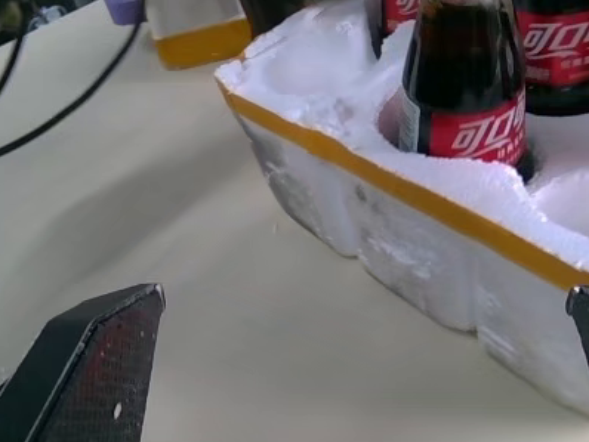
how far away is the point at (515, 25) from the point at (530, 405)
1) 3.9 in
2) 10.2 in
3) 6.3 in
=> 3) 6.3 in
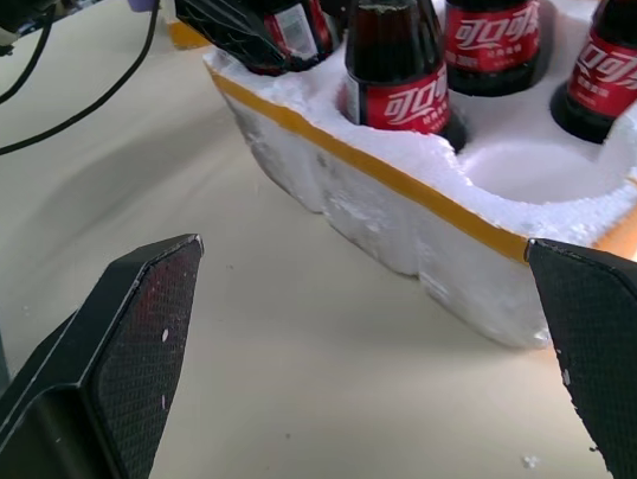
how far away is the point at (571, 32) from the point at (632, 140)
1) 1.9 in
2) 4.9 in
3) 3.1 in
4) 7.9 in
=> 3) 3.1 in
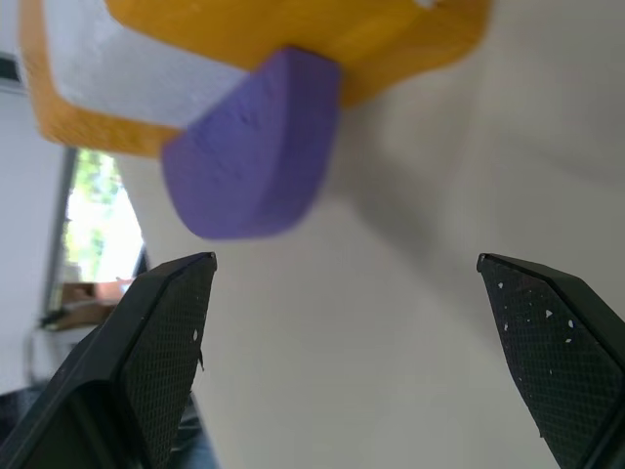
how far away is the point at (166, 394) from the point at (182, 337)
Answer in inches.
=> 0.4 in
